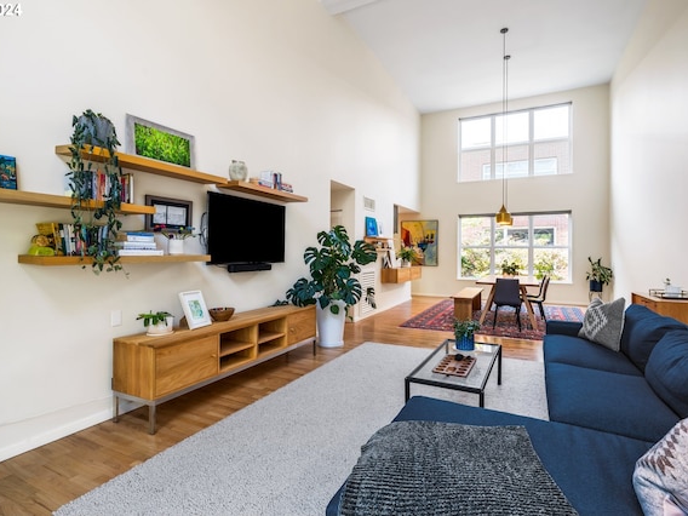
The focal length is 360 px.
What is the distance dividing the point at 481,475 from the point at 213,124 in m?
3.43

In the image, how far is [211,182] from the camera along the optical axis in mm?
3203

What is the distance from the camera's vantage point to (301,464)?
200 cm

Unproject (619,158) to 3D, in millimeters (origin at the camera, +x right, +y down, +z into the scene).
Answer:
(5183, -1876, 6581)

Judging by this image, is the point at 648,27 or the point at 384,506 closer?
the point at 384,506

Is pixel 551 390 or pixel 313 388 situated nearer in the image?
pixel 551 390

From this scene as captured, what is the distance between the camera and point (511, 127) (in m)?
8.53

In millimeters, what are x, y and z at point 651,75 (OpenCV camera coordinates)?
(4259, -2524, 4840)

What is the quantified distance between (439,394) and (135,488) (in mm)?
2164

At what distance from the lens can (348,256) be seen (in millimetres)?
4364

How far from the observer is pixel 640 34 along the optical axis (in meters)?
5.33

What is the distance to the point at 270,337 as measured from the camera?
3534 millimetres

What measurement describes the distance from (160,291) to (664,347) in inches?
138

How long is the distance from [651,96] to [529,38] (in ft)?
6.98

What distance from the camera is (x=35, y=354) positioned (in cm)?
227

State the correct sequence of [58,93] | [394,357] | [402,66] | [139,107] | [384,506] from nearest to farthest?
[384,506] → [58,93] → [139,107] → [394,357] → [402,66]

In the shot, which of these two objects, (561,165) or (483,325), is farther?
(561,165)

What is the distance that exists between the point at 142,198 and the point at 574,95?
354 inches

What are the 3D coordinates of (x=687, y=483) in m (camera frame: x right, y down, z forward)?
(0.90, 0.59, 0.91)

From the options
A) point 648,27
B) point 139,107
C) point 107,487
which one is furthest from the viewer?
point 648,27

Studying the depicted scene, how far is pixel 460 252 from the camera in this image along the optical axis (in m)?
9.09

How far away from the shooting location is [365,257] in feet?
14.5

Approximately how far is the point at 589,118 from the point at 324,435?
8.84 m
